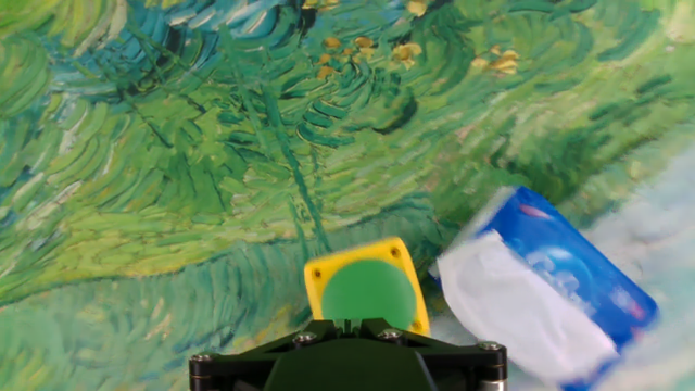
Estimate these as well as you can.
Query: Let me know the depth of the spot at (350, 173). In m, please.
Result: about 0.387 metres
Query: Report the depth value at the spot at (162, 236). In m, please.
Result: about 0.383 metres
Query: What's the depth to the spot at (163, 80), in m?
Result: about 0.385 metres
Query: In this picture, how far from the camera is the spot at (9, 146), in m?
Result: about 0.382 metres
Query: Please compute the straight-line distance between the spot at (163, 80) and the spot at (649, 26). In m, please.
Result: about 0.386 metres
